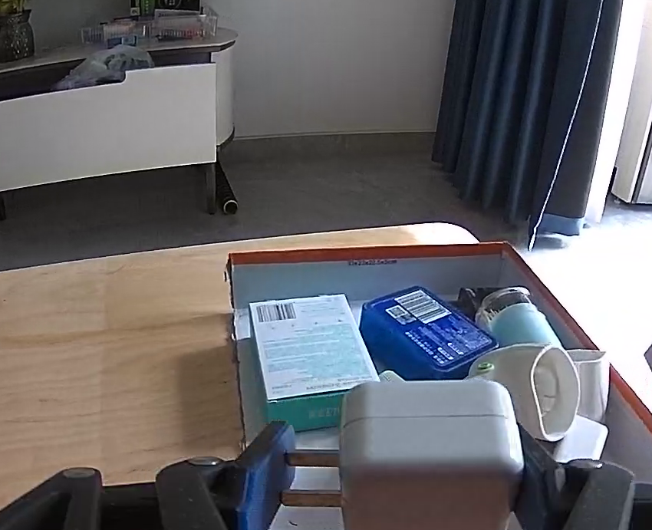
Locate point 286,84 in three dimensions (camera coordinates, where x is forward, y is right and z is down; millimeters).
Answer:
(1672, -127, -543)

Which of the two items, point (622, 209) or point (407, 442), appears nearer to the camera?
point (407, 442)

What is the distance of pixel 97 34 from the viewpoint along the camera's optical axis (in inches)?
48.89

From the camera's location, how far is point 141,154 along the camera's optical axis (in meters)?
1.21

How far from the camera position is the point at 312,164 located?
69.19 inches

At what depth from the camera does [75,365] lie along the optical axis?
1.253ft

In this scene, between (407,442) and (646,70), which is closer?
(407,442)

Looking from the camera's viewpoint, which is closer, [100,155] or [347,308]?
[347,308]

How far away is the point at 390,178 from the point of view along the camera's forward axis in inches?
66.42

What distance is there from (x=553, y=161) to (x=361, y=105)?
0.73 m

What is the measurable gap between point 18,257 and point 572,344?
1.28 meters

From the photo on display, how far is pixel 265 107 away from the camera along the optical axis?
5.576 ft

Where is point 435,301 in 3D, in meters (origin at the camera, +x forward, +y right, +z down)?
(0.401, 0.077, 0.026)

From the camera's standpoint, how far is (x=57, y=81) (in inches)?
45.89

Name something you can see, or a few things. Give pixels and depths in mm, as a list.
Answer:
- orange-rimmed box [633,409]: 297 mm
- plug adapter [429,464]: 107 mm

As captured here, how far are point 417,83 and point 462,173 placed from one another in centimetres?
39.4

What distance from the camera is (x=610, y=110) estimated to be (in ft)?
4.14

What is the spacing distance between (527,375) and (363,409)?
18.2 centimetres
